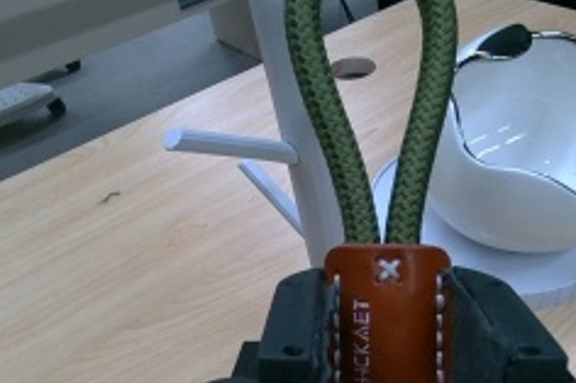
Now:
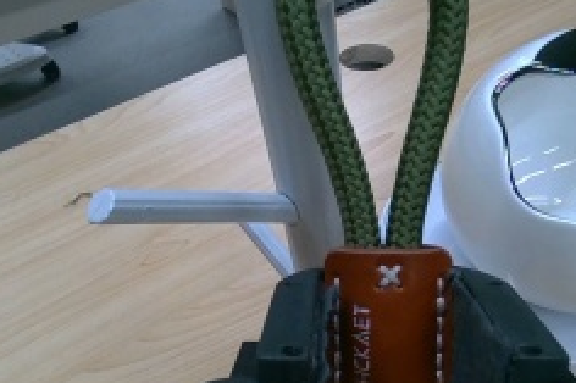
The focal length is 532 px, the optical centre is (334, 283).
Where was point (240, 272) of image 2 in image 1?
[252, 245]
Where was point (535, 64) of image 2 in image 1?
[478, 54]
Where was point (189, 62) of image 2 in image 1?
[187, 91]
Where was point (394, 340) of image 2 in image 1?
moved
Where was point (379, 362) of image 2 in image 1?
moved
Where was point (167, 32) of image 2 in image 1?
[165, 66]
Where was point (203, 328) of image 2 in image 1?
[224, 289]
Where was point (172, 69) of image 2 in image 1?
[171, 99]
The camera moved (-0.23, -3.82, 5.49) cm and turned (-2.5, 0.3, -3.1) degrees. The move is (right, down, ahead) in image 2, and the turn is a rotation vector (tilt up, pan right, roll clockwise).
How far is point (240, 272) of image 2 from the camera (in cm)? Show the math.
Same point in image 1: (252, 245)
Lens distortion: small
With the camera's turn undone = (252, 245) rotated by (2.5, -0.3, 3.1) degrees = (252, 217)
Shift in y = 217 - 272 = -55 px
Pixels from centre = 217 - 283 = -66 px
Depth = (focal length × move down - pixels from centre × move ahead) / shift = (532 × (-3.82) - (-66) × 5.49) / (-55) = (-2032.24 - (-362.34)) / (-55) = -1669.9 / (-55) = 30.4 cm
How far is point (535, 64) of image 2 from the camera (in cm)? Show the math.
Same point in image 1: (478, 54)
Lens distortion: small
With the camera's turn undone = (478, 54) rotated by (2.5, -0.3, 3.1) degrees = (491, 35)
Shift in x = 491 - 535 = -44 px
Pixels from centre = 491 - 334 = 157 px
Depth = (focal length × move right - pixels from centre × move ahead) / shift = (532 × (-0.23) - 157 × 5.49) / (-44) = (-122.36 - 861.93) / (-44) = -984.29 / (-44) = 22.4 cm
